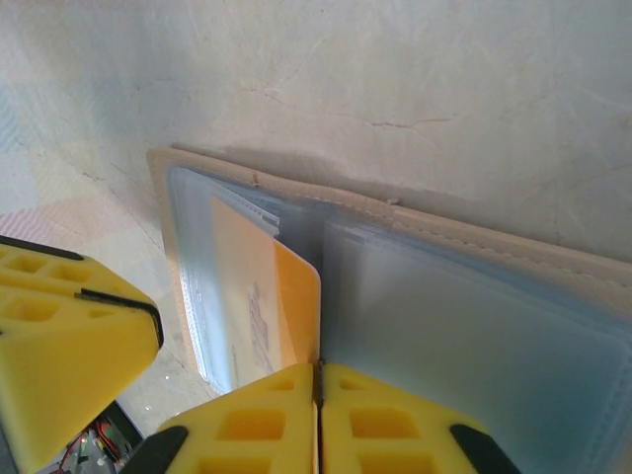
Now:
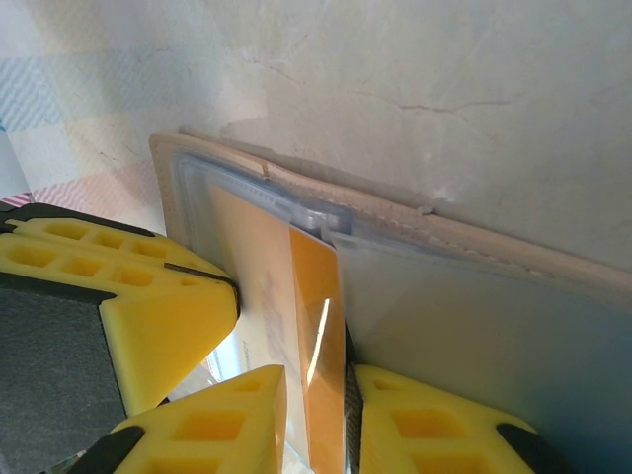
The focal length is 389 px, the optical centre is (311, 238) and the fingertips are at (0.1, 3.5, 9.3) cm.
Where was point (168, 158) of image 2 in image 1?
[162, 172]
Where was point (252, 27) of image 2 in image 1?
[250, 62]
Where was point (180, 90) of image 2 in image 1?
[178, 113]
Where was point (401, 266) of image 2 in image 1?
[374, 247]
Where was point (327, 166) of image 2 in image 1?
[312, 171]
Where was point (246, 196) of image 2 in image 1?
[237, 208]
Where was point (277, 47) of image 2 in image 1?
[272, 79]
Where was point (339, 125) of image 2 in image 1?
[323, 139]
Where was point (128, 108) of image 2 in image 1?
[122, 130]
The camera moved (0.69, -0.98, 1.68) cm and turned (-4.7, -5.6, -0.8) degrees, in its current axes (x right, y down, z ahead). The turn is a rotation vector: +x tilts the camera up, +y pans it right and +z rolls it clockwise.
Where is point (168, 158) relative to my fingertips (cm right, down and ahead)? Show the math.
In image 1: (162, 172)
Lens distortion: small
Without the rotation = (162, 172) rotated by (4.7, 5.6, 0.8) degrees = (203, 139)
Disparity in x = 203 - 168 = 35 px
Pixels from centre = 203 - 311 = -108 px
Depth = (focal length · move right - pixels from centre · move ahead) / disparity = (389 · 0.69 - (-108) · 1.68) / 35 = (268.41 - (-181.44)) / 35 = 449.85 / 35 = 12.9 cm
Right of the camera = (x - centre x) · depth / focal length = (168 - 311) · 12.9 / 389 = -4.7 cm
Down from the camera = (y - centre y) · depth / focal length = (158 - 238) · 12.9 / 389 = -2.7 cm
From the fingertips = (right, down, depth) - fingertips = (-4.7, -2.7, 12.9) - (0.1, 3.5, 9.3) = (-4.8, -6.2, 3.6) cm
Would closing now pinch that exact spot? no
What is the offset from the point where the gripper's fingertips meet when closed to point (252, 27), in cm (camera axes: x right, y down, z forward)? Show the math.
In image 1: (250, 62)
Lens distortion: small
Without the rotation = (250, 62) rotated by (4.7, 5.6, 0.8) degrees = (290, 23)
Disparity in x = 290 - 252 = 38 px
Pixels from centre = 290 - 311 = -21 px
Depth = (focal length · move right - pixels from centre · move ahead) / disparity = (389 · 0.69 - (-21) · 1.68) / 38 = (268.41 - (-35.28)) / 38 = 303.69 / 38 = 8.0 cm
Right of the camera = (x - centre x) · depth / focal length = (252 - 311) · 8.0 / 389 = -1.2 cm
Down from the camera = (y - centre y) · depth / focal length = (27 - 238) · 8.0 / 389 = -4.3 cm
From the fingertips = (right, down, depth) - fingertips = (-1.2, -4.3, 8.0) - (0.1, 3.5, 9.3) = (-1.3, -7.8, -1.3) cm
Would closing now pinch that exact spot? no
